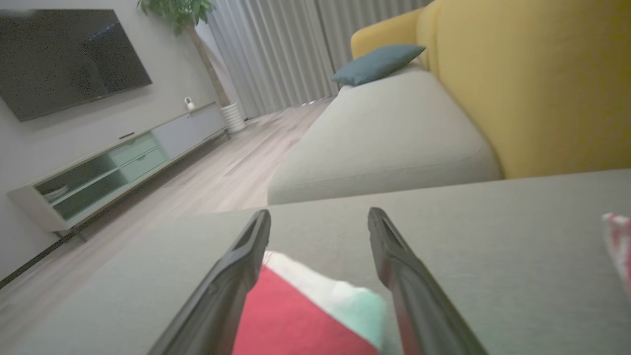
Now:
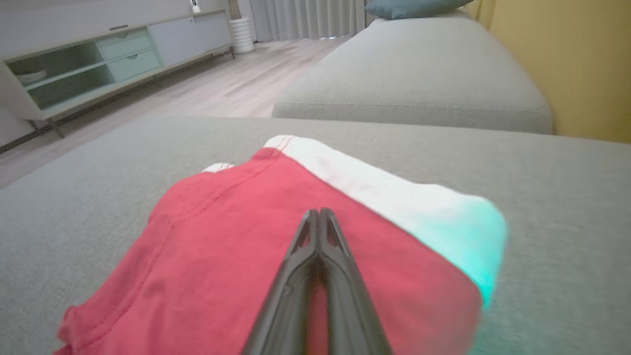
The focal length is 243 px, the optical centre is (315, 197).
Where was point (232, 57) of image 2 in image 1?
[228, 137]
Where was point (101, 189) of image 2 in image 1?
[144, 300]
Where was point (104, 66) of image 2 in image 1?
[117, 171]
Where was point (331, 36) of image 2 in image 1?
[311, 101]
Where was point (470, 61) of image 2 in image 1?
[417, 122]
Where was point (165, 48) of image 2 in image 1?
[168, 144]
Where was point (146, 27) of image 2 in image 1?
[150, 131]
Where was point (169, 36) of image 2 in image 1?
[171, 134]
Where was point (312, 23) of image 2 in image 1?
[292, 95]
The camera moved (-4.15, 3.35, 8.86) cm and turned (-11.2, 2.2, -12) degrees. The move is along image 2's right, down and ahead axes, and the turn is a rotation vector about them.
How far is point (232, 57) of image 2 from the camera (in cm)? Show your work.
Same point in image 1: (228, 137)
Lens distortion: small
With the camera's turn undone = (228, 137) rotated by (11.2, -2.2, 12) degrees = (231, 62)
Shift in y = 62 − 57 = 5 px, too small to triangulate
Depth ≈ 284.5 cm
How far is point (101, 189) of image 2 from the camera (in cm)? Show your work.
Same point in image 1: (144, 300)
Lens distortion: small
With the camera's turn undone = (144, 300) rotated by (11.2, -2.2, 12) degrees = (126, 213)
Shift in x = 126 − 101 = 25 px
Pixels from centre = 126 − 315 = -189 px
Depth = (focal length × move right − pixels from centre × move ahead) ÷ shift = (243 × (-4.15) − (-189) × 8.86) ÷ 25 = (-1008.45 − (-1674.54)) ÷ 25 = 666.09 ÷ 25 = 26.6 cm
